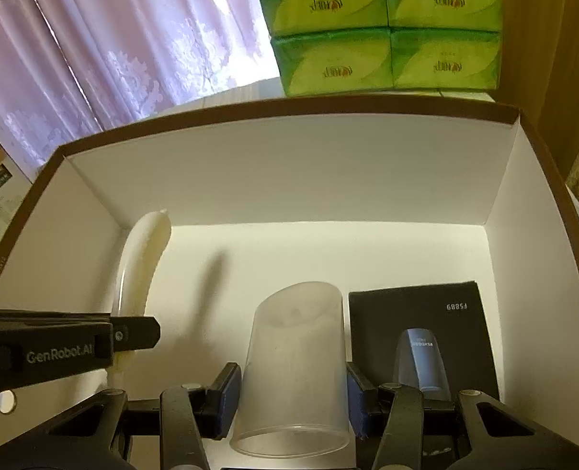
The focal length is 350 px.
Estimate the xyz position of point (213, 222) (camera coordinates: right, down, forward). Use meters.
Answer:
(-0.067, -0.012, 0.313)

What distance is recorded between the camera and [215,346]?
0.801ft

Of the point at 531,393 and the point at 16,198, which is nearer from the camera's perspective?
the point at 531,393

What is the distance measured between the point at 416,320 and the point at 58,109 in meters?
1.447

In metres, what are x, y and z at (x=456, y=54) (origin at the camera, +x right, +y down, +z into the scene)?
(0.190, -0.216, 0.347)

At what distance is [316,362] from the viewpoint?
12.0 centimetres

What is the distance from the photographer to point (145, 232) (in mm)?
197

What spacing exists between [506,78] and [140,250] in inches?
24.82

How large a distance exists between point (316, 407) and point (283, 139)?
0.172m

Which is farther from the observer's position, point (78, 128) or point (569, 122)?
point (78, 128)

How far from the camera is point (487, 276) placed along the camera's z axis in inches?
9.40

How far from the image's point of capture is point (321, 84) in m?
0.402

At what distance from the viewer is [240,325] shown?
0.252m

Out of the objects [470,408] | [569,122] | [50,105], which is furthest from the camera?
[50,105]

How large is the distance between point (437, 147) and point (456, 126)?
21 mm

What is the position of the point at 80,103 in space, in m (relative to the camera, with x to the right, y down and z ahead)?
(-0.780, -0.527, 1.130)

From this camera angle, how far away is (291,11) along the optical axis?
33.5cm

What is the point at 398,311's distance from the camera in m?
0.191

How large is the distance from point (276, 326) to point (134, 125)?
188 mm

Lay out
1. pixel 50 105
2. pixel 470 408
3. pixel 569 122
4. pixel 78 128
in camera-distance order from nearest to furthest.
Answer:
pixel 470 408 < pixel 569 122 < pixel 50 105 < pixel 78 128

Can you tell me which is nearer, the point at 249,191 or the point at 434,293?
the point at 434,293

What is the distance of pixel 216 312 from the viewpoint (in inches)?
10.28

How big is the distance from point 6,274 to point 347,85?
0.393 meters
